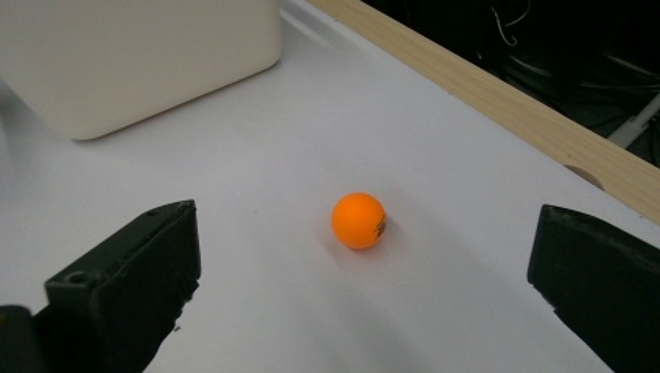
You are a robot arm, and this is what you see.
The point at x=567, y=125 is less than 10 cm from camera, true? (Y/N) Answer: N.
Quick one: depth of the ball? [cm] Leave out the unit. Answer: 22.8
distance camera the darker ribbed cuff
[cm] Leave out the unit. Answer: Not in the image.
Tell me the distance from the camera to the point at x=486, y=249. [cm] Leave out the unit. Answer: 24.4
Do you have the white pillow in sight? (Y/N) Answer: N.
